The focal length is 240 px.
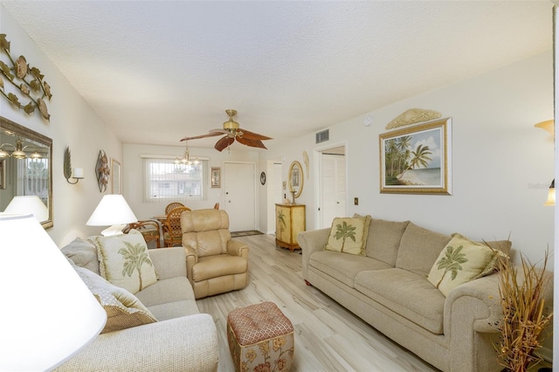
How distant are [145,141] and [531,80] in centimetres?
603

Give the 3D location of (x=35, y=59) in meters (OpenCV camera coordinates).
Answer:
(-1.64, -0.85, 1.62)

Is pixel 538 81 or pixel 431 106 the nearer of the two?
pixel 538 81

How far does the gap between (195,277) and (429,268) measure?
2385mm

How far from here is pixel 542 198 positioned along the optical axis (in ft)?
6.23

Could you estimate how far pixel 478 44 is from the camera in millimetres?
1742

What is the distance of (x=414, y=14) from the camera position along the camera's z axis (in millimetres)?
1412

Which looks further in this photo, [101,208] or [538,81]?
[101,208]

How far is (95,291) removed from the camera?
103cm

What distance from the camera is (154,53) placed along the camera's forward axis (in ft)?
5.86

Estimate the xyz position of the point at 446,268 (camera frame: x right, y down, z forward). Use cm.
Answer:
(134, 66, 193)

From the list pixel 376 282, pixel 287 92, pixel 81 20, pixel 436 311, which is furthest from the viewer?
pixel 287 92

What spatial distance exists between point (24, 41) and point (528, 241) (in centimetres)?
387

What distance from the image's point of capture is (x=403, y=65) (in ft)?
6.66

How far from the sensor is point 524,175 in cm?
199

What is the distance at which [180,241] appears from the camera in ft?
13.6

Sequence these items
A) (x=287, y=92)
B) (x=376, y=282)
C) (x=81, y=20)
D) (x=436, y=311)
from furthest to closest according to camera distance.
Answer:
(x=287, y=92), (x=376, y=282), (x=436, y=311), (x=81, y=20)

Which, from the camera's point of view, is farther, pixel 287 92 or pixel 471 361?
pixel 287 92

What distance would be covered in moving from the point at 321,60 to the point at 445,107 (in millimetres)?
1512

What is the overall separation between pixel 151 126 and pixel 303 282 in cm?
336

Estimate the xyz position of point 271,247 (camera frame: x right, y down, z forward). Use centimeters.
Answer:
(-17, 129, 504)

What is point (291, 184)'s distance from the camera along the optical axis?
5199mm

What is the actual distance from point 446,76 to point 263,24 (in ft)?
6.01
